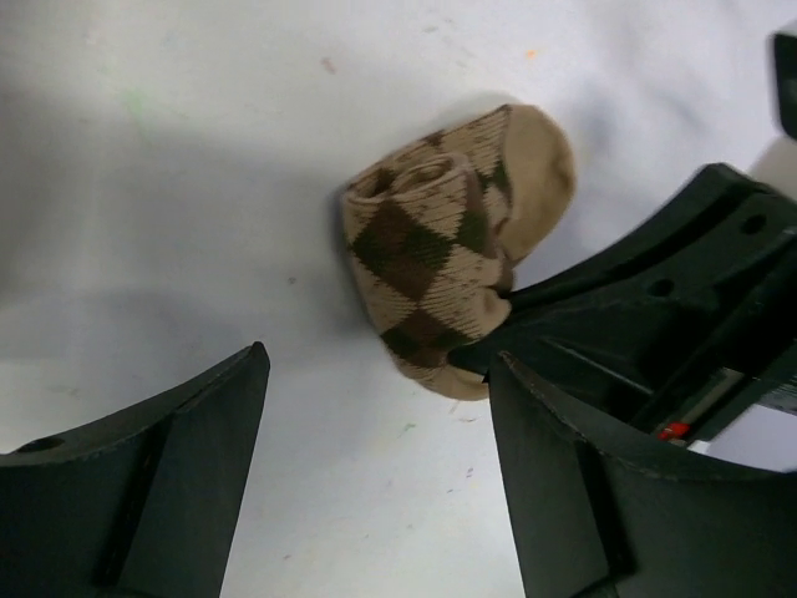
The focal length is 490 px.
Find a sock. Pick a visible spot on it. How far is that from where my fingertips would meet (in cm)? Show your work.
Where the fingertips would meet: pixel (377, 360), depth ≈ 14.9 cm
Sock: pixel (448, 267), depth ≈ 16.1 cm
Ahead = object depth - fingertip depth = 16.1 - 14.9 = 1.2 cm
Right of the fingertips ≈ 2.3 cm
Down from the fingertips ≈ -2.9 cm
Total distance = sqrt(ahead^2 + right^2 + down^2) = sqrt(1.2^2 + 2.3^2 + (-2.9)^2) = 3.9 cm
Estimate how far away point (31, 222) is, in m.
0.128
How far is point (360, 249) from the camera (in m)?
0.163
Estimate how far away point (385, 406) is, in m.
0.227
